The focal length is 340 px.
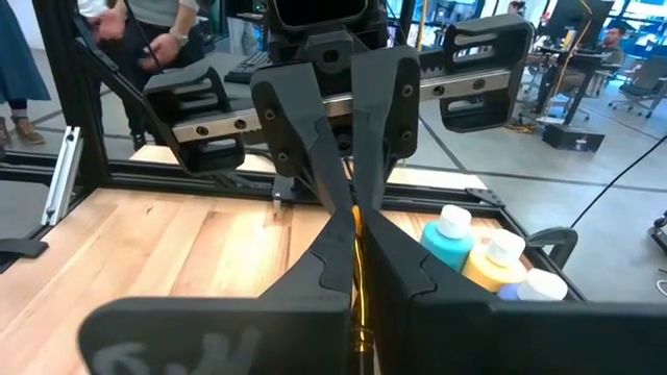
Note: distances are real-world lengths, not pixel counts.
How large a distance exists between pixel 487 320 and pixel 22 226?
0.656m

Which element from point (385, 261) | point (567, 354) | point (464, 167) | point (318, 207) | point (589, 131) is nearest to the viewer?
point (567, 354)

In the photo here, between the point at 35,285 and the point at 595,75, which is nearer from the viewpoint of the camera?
the point at 35,285

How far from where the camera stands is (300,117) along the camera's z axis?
0.476 ft

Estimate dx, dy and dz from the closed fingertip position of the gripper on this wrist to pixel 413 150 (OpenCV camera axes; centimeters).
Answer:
(3.3, -3.9, 6.9)

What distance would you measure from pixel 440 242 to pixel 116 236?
434 millimetres

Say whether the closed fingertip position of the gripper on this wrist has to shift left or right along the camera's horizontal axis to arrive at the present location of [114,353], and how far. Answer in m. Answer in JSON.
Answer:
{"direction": "left", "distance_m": 0.034}

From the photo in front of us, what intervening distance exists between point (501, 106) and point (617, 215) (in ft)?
10.463

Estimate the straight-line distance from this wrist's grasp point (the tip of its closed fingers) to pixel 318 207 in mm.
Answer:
494

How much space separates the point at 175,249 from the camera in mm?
467

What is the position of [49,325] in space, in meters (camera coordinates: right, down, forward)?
(-0.291, 0.142, 0.346)

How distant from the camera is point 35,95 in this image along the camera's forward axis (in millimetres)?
2253

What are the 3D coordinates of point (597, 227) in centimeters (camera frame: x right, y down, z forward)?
(190.0, 27.6, 237.7)

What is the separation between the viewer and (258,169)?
0.688 metres

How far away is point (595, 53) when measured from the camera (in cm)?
361.8

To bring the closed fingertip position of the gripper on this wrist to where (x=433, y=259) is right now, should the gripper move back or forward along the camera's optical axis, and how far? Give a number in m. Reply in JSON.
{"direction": "back", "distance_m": 0.038}

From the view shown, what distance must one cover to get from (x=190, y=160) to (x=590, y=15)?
461.6cm

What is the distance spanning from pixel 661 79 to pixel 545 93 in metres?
1.708

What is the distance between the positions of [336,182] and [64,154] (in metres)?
0.558

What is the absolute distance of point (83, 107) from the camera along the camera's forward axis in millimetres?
501

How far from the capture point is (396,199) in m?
0.635

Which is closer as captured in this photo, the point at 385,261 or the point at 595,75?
the point at 385,261

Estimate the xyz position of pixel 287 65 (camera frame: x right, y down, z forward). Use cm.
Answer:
(-2.0, -5.7, 15.4)

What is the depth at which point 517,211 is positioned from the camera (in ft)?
8.002

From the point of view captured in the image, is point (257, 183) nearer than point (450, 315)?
No

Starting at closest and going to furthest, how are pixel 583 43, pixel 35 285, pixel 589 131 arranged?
pixel 35 285
pixel 583 43
pixel 589 131

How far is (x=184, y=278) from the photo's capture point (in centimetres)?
42.3
